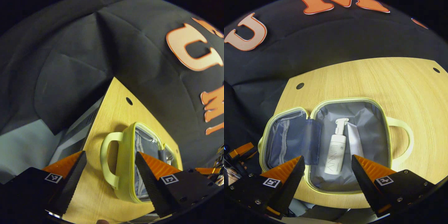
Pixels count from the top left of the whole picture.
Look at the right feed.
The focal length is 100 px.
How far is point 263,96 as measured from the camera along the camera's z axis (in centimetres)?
55.4

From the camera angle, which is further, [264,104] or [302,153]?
[264,104]

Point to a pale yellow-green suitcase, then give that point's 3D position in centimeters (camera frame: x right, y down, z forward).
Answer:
(389, 136), at (12.4, 6.2, 19.9)

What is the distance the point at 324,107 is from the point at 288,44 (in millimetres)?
373

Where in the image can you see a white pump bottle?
(337, 149)

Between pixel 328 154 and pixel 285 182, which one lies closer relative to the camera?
pixel 285 182

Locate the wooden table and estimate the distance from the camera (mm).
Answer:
(404, 83), 347 mm

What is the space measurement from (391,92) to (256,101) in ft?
2.694

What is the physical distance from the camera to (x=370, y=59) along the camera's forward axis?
0.482m

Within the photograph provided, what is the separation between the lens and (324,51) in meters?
0.402

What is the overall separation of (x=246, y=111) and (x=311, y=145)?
0.718 metres

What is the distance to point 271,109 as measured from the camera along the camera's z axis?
2.227 feet

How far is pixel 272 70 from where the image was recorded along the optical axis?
1.429 ft

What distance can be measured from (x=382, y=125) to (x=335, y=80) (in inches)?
12.94

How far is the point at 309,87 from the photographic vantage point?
496mm

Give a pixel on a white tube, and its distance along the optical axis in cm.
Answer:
(354, 143), 25.3 cm

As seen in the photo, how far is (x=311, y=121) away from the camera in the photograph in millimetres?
289

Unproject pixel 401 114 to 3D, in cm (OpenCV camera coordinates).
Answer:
(22.9, 0.7, 29.1)

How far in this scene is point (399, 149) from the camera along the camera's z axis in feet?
0.763

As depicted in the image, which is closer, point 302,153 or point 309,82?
point 302,153

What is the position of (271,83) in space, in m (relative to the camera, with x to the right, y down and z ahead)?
(-0.407, -0.215, 0.515)
